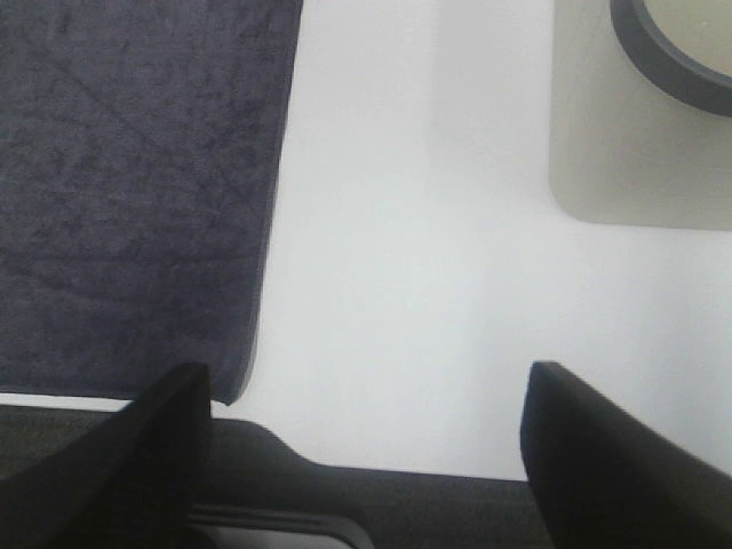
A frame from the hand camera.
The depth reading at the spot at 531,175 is 16.2 inches.
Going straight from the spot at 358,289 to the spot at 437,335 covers 2.5 inches.
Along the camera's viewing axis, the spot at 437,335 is 15.4 inches out.
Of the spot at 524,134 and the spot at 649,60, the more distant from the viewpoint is the spot at 524,134.
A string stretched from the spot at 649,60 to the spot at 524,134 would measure 8.1 inches.
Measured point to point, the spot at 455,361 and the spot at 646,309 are 5.1 inches apart.
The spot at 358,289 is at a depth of 15.9 inches.
